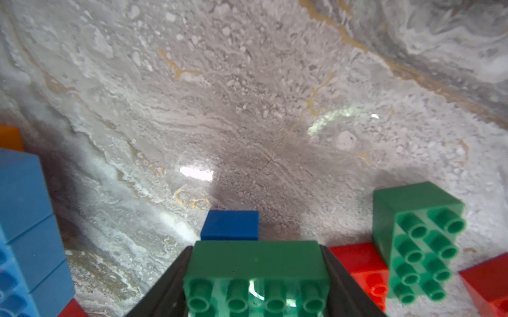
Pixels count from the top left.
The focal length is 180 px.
Question: Is the small blue brick @ [228, 225] situated within 0.9 cm of the tips of the gripper's fingers, straight-line? Return JSON.
Answer: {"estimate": false}

Question: Considering only the image's vertical axis, to reach the small blue brick @ [228, 225], which way does the green brick @ [246, 279] need to move? Return JSON.
Answer: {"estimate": "up"}

